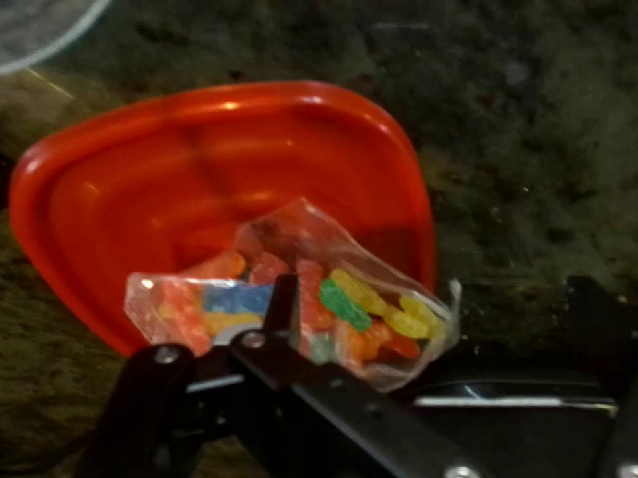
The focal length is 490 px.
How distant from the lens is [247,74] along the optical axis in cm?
16.3

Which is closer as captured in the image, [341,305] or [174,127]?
[174,127]

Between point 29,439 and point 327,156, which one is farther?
point 29,439

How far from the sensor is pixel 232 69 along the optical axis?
16.2 cm

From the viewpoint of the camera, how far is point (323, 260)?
19.6 cm

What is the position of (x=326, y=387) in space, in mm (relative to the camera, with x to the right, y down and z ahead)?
(1, 28, 90)

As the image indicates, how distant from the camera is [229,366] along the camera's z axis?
0.113 meters

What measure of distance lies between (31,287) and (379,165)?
17.9 centimetres

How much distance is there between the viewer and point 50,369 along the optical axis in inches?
11.39

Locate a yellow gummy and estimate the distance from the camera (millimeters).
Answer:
[407,324], 196 millimeters

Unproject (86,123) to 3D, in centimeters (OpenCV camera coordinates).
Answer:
(-7.7, -3.8, 16.5)

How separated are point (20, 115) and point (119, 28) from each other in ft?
0.174

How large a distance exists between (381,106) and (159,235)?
0.340 feet

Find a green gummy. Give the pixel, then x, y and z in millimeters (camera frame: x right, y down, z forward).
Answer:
[343, 306], at (10, 27, 191)

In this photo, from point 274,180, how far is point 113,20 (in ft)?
0.239

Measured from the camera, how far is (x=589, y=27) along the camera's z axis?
14.8 cm

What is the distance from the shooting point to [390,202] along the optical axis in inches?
7.44

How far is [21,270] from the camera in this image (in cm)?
23.2

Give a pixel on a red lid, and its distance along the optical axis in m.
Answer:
(226,159), 0.178 m
